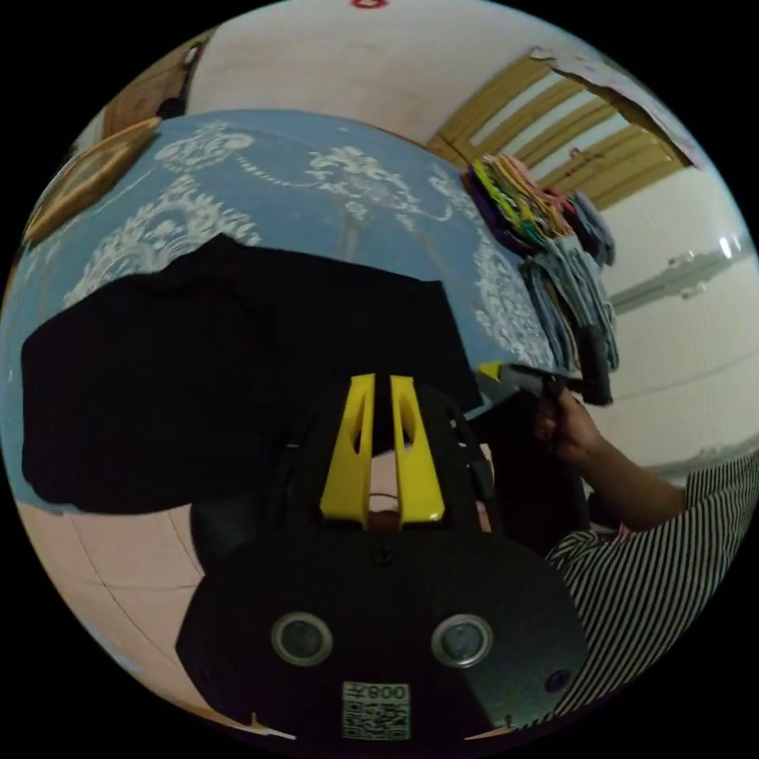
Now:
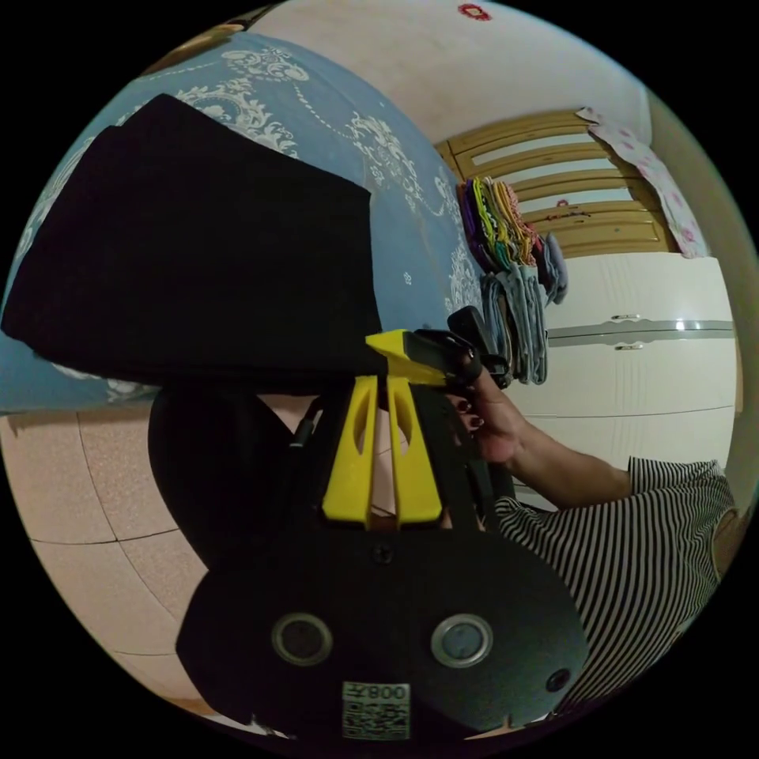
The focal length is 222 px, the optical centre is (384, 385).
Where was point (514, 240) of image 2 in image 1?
[539, 214]
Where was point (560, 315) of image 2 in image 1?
[620, 275]
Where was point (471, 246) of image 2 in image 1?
[497, 235]
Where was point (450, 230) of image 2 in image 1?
[466, 229]
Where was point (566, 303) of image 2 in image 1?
[620, 261]
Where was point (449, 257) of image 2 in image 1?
[471, 261]
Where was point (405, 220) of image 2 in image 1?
[398, 243]
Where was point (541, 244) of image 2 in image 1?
[572, 205]
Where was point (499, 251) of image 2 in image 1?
[528, 230]
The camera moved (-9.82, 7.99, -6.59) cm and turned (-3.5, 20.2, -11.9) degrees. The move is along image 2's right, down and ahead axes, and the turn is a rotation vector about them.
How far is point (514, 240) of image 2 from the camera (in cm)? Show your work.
Match in image 1: (539, 214)
Lens distortion: too large to triangulate
Depth by eye: about 73.6 cm
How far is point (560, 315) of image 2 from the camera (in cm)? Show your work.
Match in image 1: (620, 275)
Lens distortion: too large to triangulate
Depth by eye: about 141.5 cm
